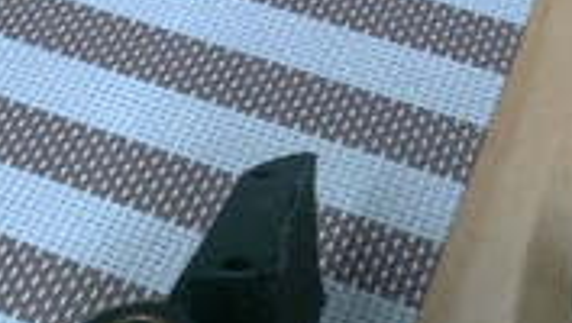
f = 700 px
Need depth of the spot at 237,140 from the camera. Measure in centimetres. 12.3 centimetres.
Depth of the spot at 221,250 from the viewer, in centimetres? 7.8 centimetres.
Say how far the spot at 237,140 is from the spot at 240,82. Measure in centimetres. 1.2 centimetres.
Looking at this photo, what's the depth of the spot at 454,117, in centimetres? 11.9 centimetres.
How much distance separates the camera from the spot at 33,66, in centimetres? 13.6 centimetres.
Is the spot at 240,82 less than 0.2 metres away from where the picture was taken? Yes.
